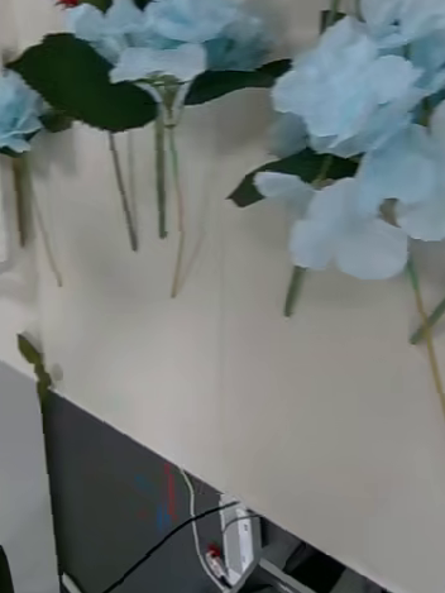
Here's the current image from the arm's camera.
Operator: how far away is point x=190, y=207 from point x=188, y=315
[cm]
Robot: roughly 11.0 cm
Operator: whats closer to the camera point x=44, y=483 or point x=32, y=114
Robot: point x=32, y=114
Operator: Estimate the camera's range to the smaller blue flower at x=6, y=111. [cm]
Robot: roughly 62.6 cm
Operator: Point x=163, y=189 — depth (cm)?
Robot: roughly 51.6 cm
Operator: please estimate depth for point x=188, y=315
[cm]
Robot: roughly 51.7 cm
